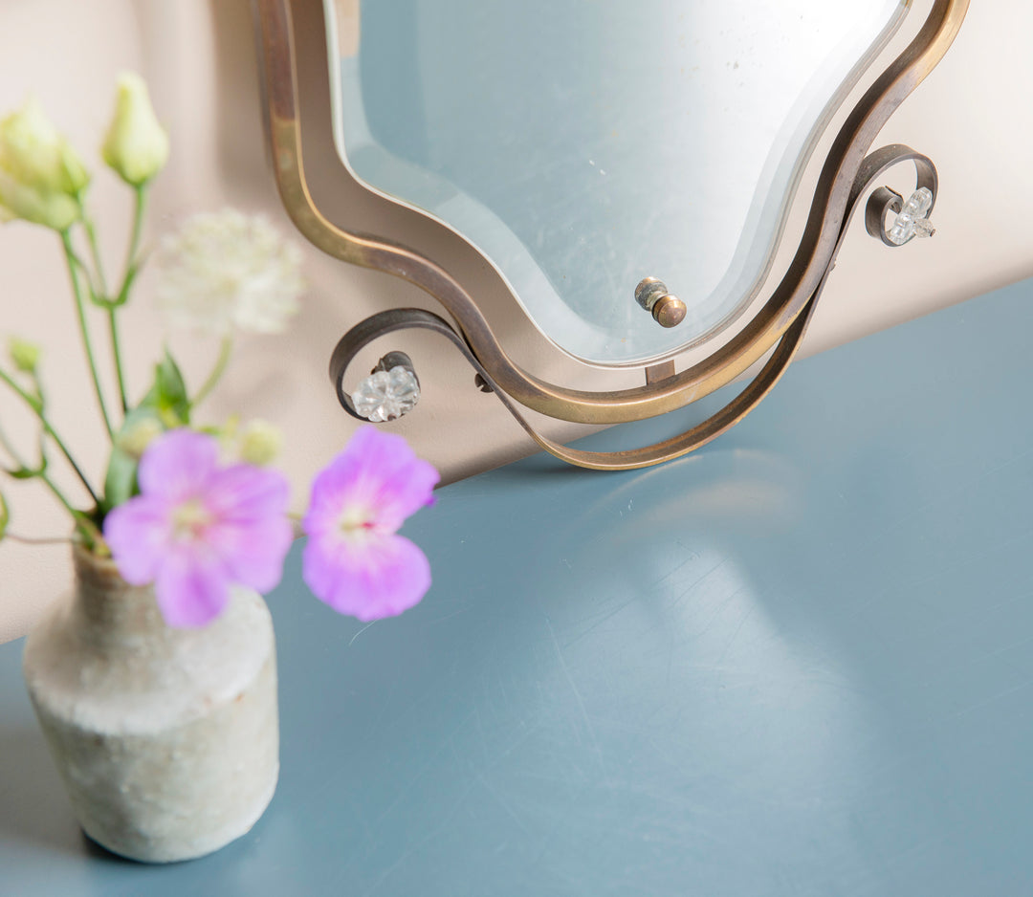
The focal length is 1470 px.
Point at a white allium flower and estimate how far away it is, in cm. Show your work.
Pixel: (229, 274)
Opposite edges: (159, 270), (302, 281)
Apparent span = √((302 − 159)² + (281 − 270)²) = 143 px
Physical span ≈ 3.2 cm
Depth = focal length × physical span / apparent span = 1470 × 3.2 / 143 = 32.9 cm
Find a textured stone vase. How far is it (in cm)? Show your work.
Pixel: (157, 714)
Opposite edges: (74, 550), (225, 842)
Apparent span = √((225 − 74)² + (842 − 550)²) = 329 px
Physical span ≈ 8.1 cm
Depth = focal length × physical span / apparent span = 1470 × 8.1 / 329 = 36.2 cm
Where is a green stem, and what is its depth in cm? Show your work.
Pixel: (86, 329)
Opposite edges: (63, 230), (108, 437)
Apparent span = √((108 − 63)² + (437 − 230)²) = 212 px
Physical span ≈ 4.8 cm
Depth = focal length × physical span / apparent span = 1470 × 4.8 / 212 = 33.3 cm
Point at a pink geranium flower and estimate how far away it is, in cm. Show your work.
Pixel: (199, 529)
Opposite edges: (170, 623), (216, 442)
Apparent span = √((216 − 170)² + (623 − 442)²) = 187 px
Physical span ≈ 3.8 cm
Depth = focal length × physical span / apparent span = 1470 × 3.8 / 187 = 29.9 cm
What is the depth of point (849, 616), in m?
0.467
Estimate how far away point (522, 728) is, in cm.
43.2
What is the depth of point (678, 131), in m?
0.477
